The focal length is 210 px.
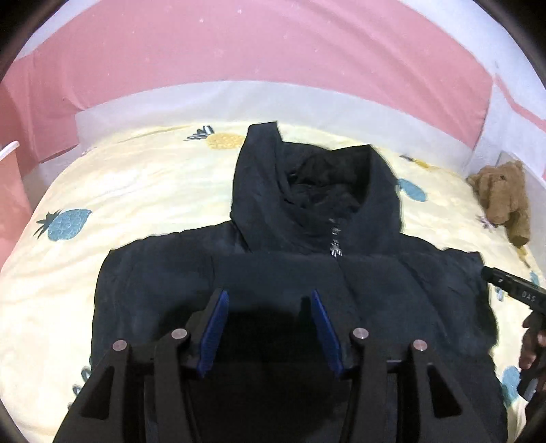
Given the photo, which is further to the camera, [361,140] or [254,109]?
[361,140]

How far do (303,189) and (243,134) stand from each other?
29.0cm

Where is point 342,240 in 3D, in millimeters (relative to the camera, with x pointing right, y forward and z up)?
(85, 238, -2)

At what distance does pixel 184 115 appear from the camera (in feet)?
1.69

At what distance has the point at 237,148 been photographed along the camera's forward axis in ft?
1.54

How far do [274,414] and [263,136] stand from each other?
0.32 metres

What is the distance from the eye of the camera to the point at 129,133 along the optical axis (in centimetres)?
48.1

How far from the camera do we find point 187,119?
0.53 metres

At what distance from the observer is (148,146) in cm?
43.5

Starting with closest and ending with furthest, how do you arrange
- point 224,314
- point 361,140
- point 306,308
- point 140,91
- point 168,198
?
1. point 224,314
2. point 306,308
3. point 168,198
4. point 140,91
5. point 361,140

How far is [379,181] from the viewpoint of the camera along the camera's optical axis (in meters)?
0.28

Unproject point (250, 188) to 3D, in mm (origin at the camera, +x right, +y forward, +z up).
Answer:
(-25, 257, 63)

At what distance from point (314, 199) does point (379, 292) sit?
0.20 meters

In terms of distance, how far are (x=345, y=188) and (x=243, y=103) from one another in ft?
1.36

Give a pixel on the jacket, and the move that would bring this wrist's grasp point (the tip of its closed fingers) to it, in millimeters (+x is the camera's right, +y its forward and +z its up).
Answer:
[290,279], offset (13, 7, 7)

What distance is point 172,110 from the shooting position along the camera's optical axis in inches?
19.61

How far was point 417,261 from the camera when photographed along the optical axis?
19.9 cm

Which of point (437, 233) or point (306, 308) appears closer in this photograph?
point (306, 308)
